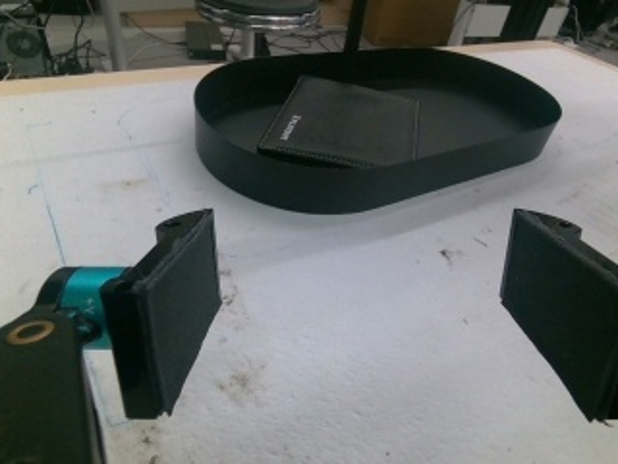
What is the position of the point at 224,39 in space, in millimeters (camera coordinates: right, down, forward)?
(-414, -951, 2084)

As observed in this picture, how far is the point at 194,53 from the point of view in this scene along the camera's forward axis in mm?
2012

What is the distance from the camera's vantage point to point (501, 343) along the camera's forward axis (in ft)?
0.602

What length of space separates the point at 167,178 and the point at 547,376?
0.216m

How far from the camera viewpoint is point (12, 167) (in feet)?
0.771

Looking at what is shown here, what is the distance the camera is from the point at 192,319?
3.58 inches

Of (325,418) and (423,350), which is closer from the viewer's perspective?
(325,418)

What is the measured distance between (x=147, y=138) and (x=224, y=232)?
0.341 feet

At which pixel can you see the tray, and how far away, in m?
(379, 190), 0.236 m

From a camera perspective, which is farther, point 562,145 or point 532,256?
point 562,145

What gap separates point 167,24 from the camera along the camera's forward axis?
2197mm

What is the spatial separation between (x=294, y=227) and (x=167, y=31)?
2352mm

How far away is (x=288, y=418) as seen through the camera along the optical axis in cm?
14.8

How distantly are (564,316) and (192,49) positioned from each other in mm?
2204

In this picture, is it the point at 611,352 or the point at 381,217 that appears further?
the point at 381,217

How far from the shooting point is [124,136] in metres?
0.272

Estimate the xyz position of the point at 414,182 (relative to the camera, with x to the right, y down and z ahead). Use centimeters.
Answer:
(6.3, -2.9, 24.8)

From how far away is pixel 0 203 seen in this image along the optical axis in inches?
8.38
